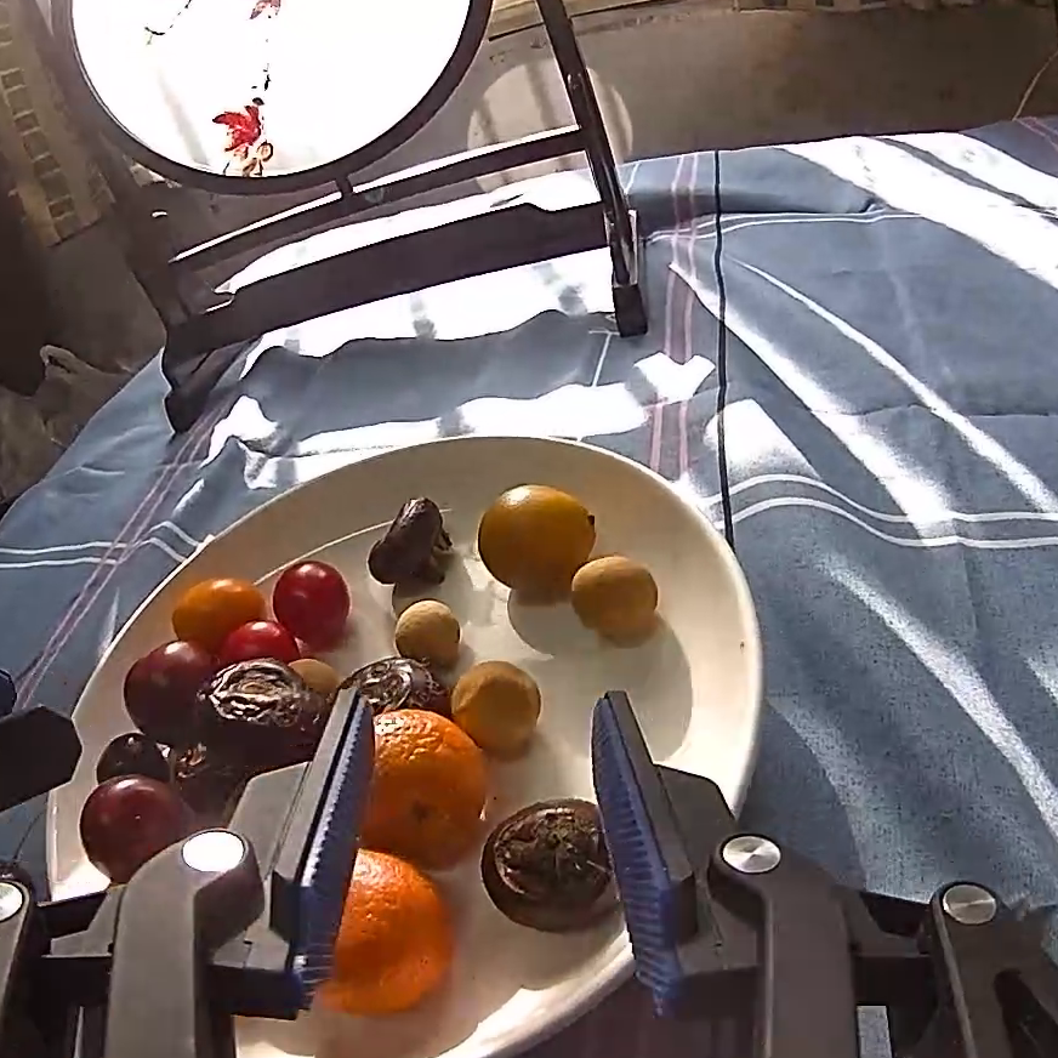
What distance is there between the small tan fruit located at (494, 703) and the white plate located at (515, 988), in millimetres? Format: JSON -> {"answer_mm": 84}
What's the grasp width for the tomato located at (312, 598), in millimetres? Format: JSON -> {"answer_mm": 33}
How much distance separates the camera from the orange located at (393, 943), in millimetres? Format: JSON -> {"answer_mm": 156}
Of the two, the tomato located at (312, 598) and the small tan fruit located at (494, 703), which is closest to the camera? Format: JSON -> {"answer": "small tan fruit"}
